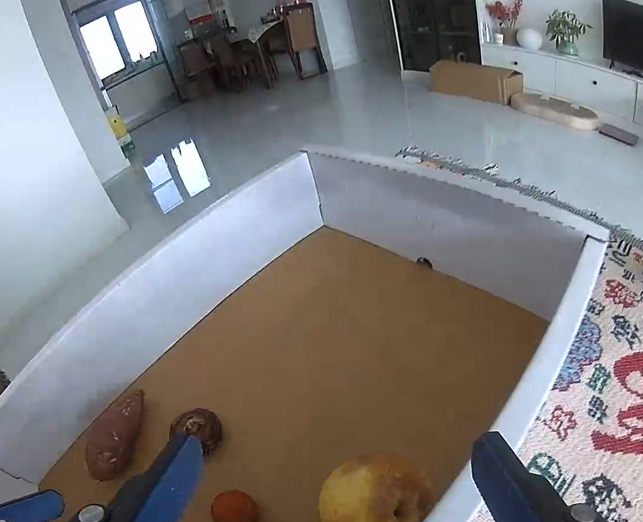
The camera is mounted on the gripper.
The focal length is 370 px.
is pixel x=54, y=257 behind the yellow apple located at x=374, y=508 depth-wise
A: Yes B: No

A

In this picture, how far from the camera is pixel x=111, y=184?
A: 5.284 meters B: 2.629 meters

B

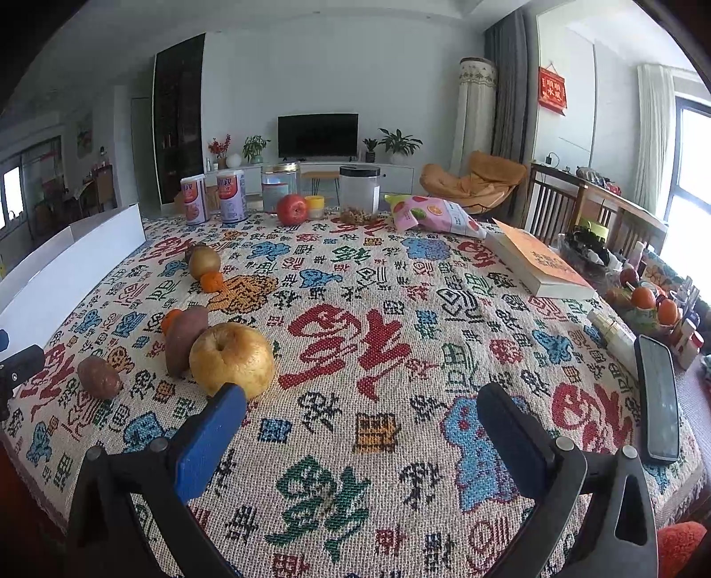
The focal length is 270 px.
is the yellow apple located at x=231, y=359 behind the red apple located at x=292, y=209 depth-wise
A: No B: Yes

A

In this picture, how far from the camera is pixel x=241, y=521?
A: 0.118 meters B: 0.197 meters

A

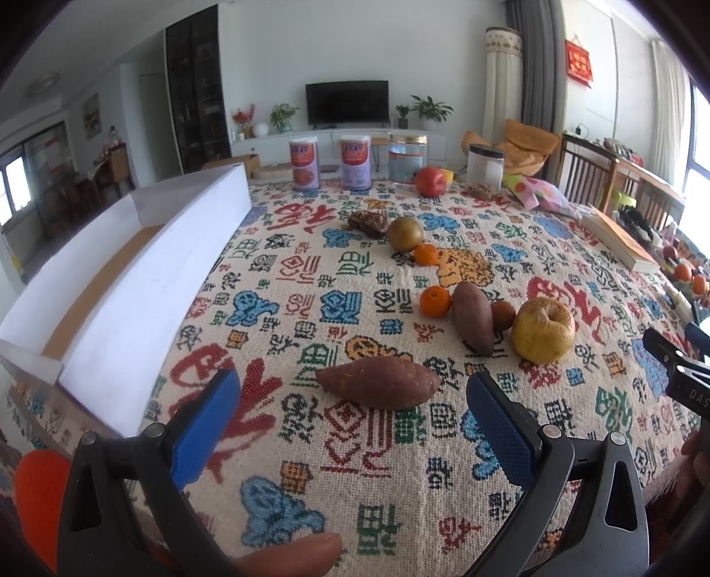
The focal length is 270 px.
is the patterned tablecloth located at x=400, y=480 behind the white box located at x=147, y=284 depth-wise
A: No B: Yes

A

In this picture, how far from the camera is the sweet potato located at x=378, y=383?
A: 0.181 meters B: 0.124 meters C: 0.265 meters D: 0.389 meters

A

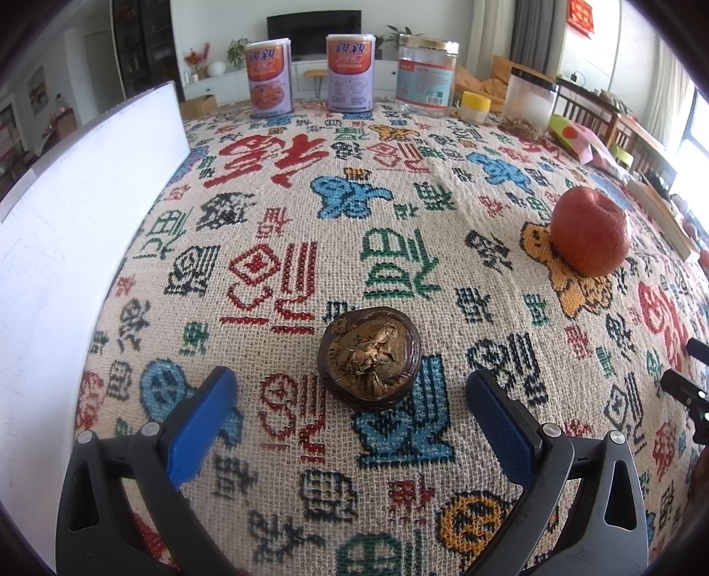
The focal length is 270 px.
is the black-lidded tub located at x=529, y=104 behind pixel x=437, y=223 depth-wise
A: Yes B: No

A

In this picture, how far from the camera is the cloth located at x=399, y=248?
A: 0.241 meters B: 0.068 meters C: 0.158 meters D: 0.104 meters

C

